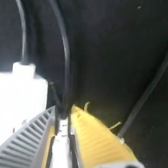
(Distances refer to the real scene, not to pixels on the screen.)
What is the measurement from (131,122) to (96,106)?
0.087 feet

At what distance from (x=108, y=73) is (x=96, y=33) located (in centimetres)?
2.7

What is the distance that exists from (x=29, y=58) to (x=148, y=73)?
74 millimetres

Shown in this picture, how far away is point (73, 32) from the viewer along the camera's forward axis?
4.13 inches

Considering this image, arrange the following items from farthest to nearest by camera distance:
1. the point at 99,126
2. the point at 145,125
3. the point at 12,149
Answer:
the point at 145,125 → the point at 99,126 → the point at 12,149

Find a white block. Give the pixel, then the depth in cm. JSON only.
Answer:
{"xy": [13, 108], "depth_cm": 10.5}

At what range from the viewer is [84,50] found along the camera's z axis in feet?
0.36

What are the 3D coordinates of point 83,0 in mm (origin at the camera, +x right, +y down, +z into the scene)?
(0, -44, 97)

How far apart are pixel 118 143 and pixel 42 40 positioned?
7.0cm

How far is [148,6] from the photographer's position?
0.10 metres

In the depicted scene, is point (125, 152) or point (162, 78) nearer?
point (125, 152)

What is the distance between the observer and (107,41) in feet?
0.36

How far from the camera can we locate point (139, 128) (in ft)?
0.44

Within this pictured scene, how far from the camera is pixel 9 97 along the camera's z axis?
0.339 ft

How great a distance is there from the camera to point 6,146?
0.284ft

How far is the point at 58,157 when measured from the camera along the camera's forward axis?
128mm

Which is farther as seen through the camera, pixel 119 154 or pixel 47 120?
pixel 47 120

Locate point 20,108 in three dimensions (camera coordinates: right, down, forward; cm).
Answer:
(-3.7, 1.4, 10.5)

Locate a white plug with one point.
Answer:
(60, 158)
